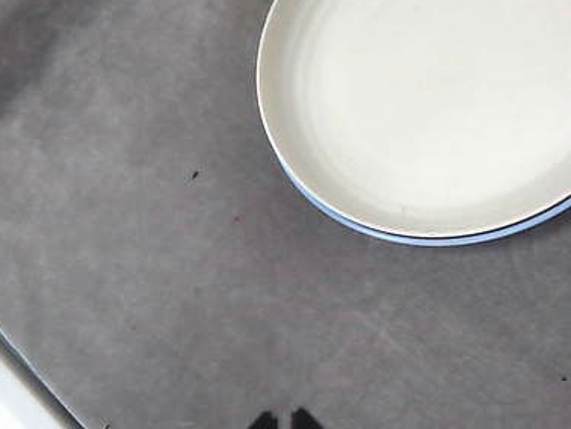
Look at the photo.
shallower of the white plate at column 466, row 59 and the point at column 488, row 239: the point at column 488, row 239
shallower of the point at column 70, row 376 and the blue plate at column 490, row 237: the blue plate at column 490, row 237
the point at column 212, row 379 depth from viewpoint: 361 mm
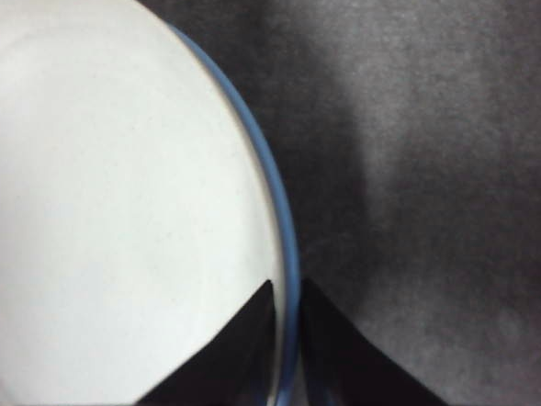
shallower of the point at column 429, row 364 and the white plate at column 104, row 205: the point at column 429, row 364
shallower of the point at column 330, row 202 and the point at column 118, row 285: the point at column 330, row 202
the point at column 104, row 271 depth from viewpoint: 168 mm
